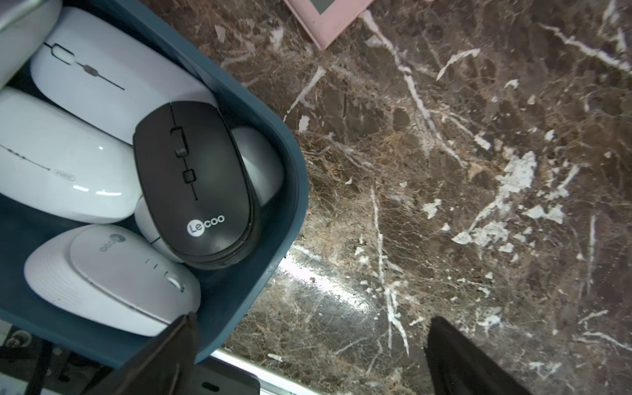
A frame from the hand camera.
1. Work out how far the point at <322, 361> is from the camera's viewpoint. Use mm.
roughly 237mm
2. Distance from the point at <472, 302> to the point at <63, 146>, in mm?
roughly 353mm
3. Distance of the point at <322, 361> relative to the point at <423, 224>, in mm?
roughly 157mm
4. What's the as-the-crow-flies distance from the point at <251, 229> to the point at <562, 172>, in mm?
roughly 291mm
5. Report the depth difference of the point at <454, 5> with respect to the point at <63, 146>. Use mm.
roughly 48mm
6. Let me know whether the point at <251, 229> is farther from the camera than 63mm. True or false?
true
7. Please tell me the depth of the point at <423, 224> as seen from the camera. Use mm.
roughly 223mm
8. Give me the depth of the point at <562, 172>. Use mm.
roughly 234mm
